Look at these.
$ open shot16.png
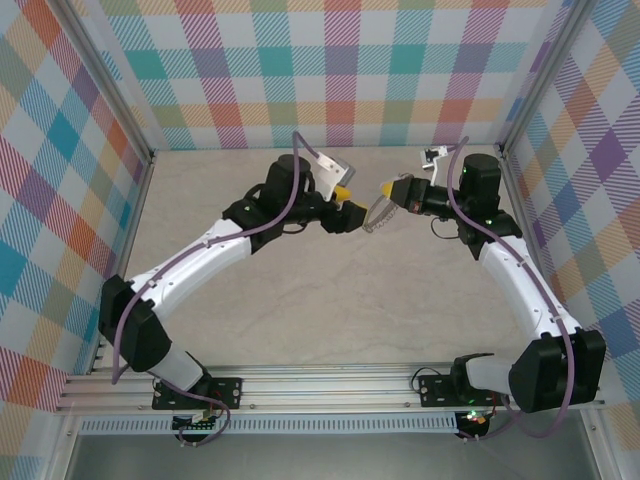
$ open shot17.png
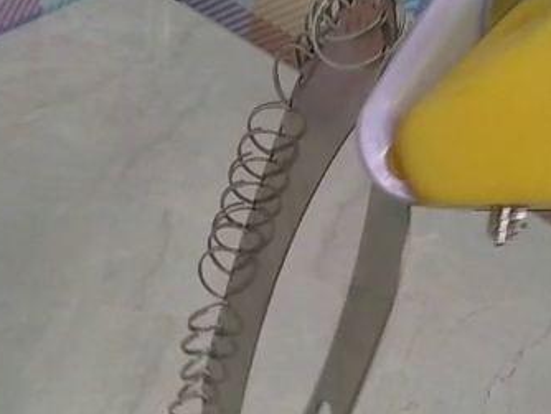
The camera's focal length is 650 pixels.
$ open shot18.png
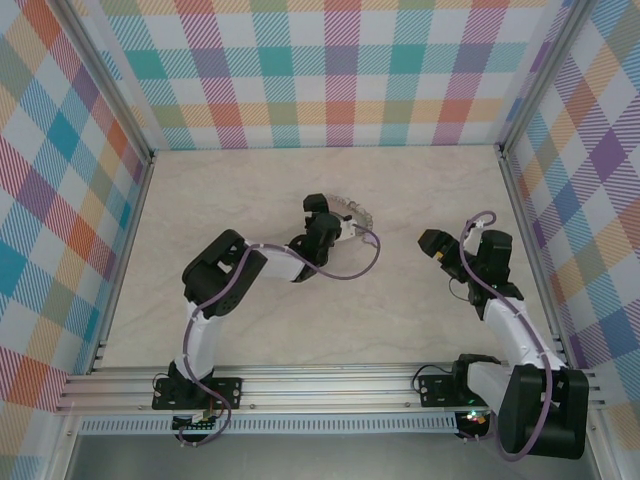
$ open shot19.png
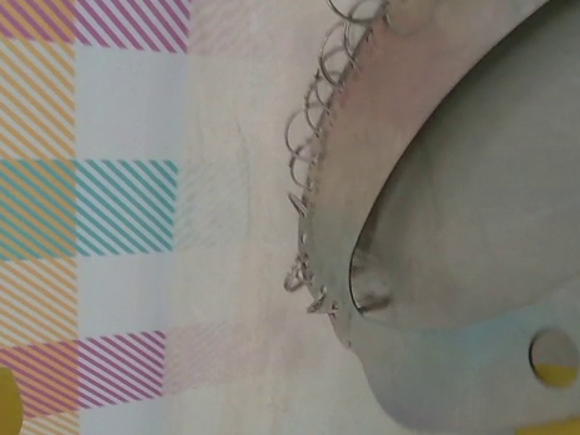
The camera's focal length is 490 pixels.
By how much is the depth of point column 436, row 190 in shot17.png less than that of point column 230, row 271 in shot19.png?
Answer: 18.1 centimetres
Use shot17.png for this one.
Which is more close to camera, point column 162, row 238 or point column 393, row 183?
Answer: Point column 393, row 183
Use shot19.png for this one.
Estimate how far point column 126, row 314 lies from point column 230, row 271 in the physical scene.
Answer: 20.8 centimetres
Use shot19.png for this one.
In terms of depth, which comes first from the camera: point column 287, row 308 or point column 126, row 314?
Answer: Point column 287, row 308
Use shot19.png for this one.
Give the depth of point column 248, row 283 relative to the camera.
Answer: 26.5 centimetres
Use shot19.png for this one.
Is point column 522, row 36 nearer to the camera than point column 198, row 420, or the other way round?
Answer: Point column 522, row 36
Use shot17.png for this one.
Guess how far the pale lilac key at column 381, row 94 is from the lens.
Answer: 11.3 centimetres
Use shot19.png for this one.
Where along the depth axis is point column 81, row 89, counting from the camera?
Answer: 35.3 centimetres
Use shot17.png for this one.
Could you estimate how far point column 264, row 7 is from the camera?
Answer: 74.7 centimetres
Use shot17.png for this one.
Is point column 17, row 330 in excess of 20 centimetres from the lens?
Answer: Yep
